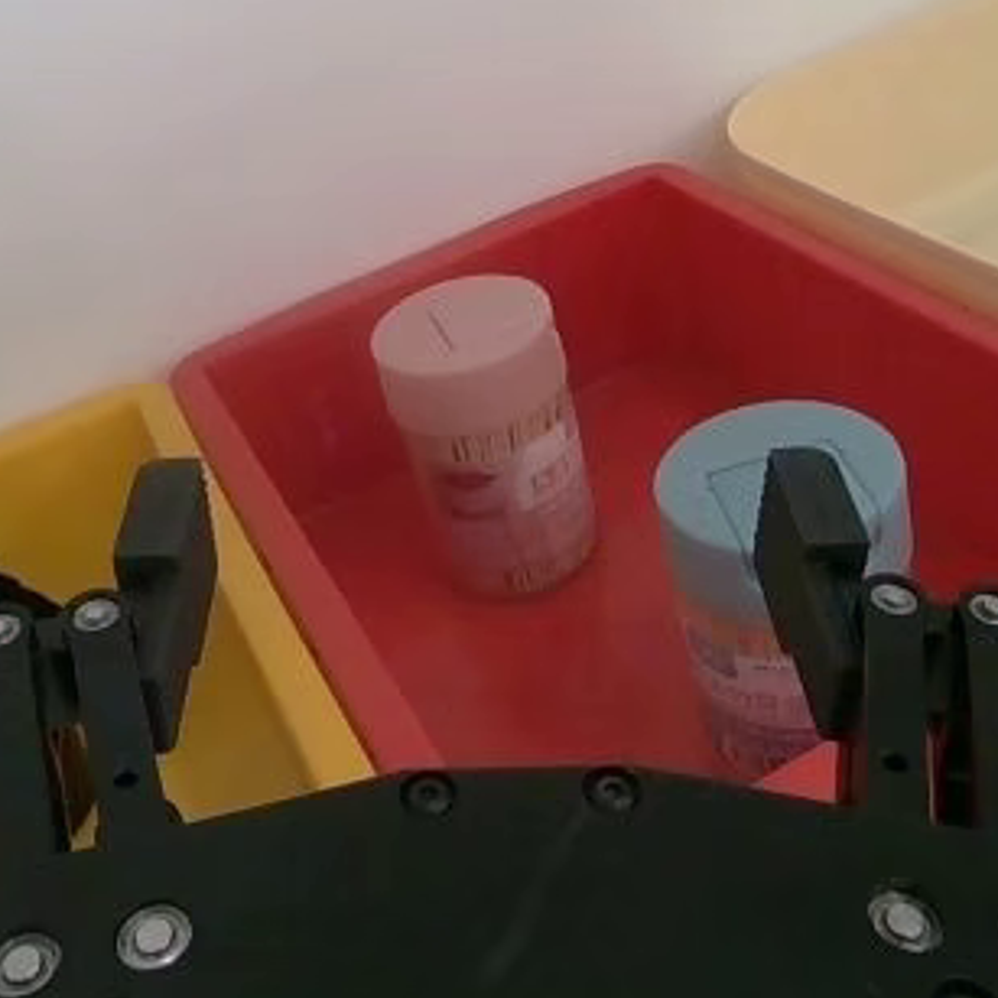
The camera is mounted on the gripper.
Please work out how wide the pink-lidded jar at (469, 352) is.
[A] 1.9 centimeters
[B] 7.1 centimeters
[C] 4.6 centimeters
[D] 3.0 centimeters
C
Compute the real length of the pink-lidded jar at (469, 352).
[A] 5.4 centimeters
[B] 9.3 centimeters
B
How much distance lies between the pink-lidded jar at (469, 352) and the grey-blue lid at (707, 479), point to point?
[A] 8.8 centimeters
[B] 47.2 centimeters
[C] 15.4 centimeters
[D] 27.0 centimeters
A
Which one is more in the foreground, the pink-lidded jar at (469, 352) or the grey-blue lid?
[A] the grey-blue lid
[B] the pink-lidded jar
A
